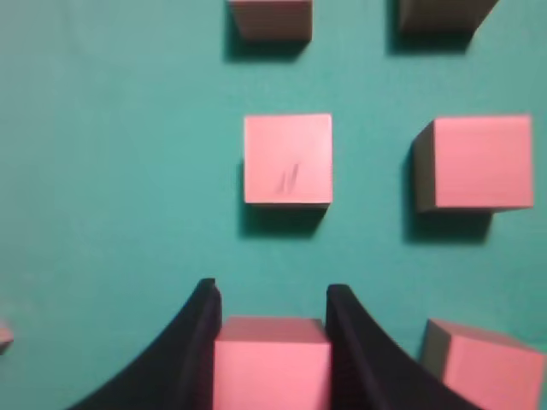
Looking at this photo, what's the depth of the marked cube seen at [287, 160]? Round it. -> 15 cm
Check whether the marked cube seen at [287, 160] measures more than 7 cm from side to side. Yes or no? -> No
How far off is the held cube seen at [271, 363] from the marked cube seen at [287, 160]? Round it. -> 7 cm
